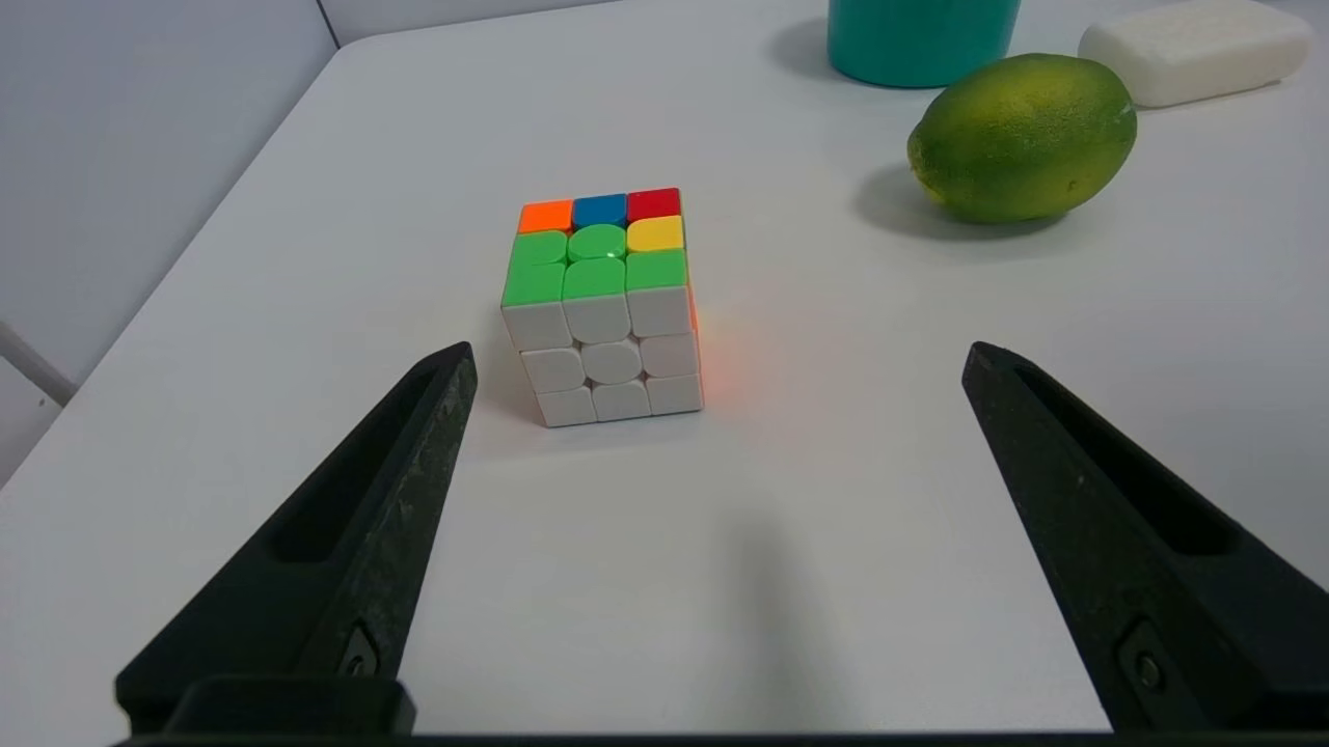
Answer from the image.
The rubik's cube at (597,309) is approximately 2.1 inches in width.
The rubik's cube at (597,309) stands 2.2 inches high.
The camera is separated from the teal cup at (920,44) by 14.1 inches.
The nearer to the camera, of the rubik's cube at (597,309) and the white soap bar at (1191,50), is the rubik's cube.
